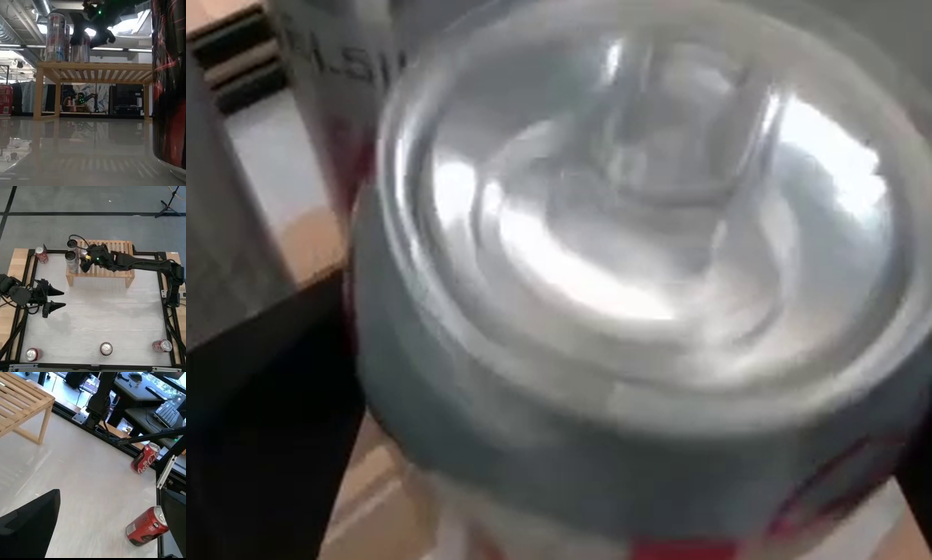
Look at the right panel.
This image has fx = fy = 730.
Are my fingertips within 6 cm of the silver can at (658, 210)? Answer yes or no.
yes
